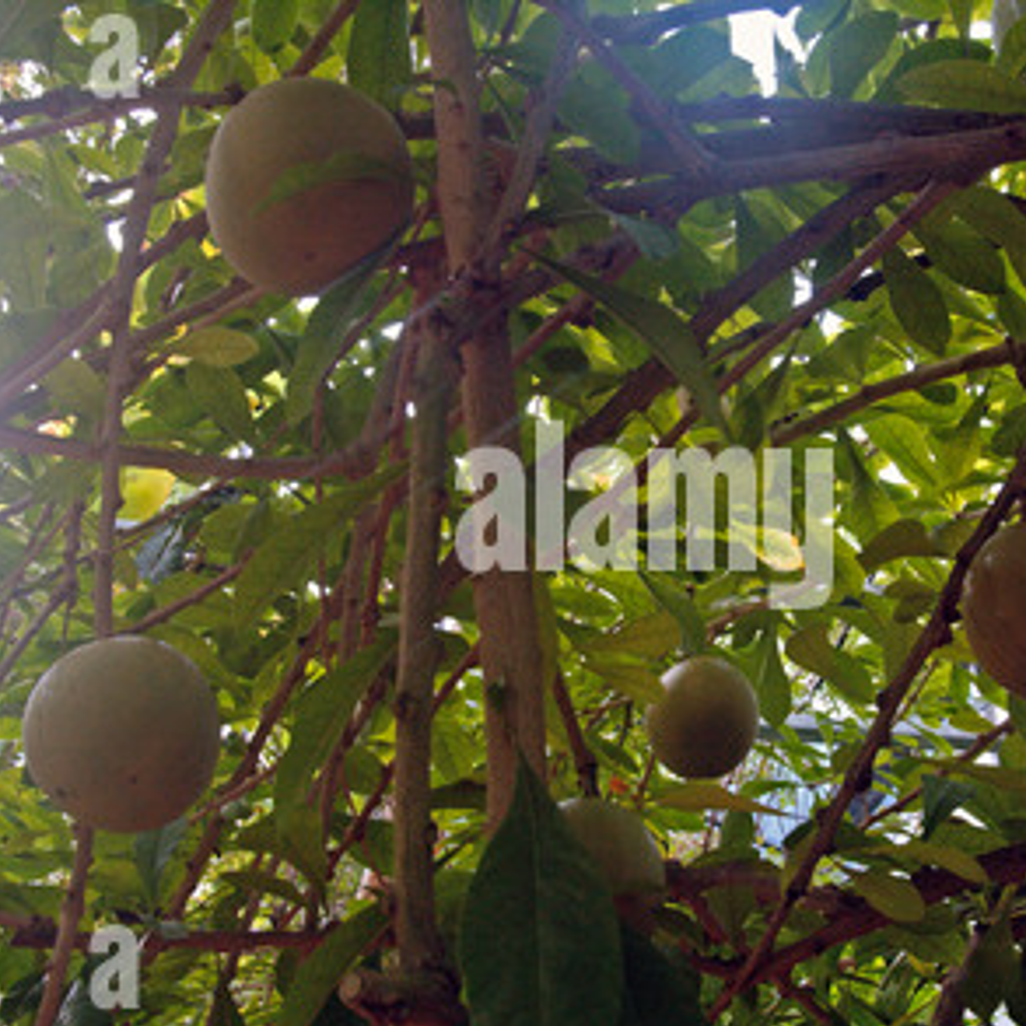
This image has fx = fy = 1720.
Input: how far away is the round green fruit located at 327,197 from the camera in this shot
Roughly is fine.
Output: 114 centimetres
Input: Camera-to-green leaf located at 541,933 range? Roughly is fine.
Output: 87 centimetres
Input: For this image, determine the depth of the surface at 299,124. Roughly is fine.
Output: 118 centimetres
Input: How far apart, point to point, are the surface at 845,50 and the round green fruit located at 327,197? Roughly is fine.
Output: 52 centimetres
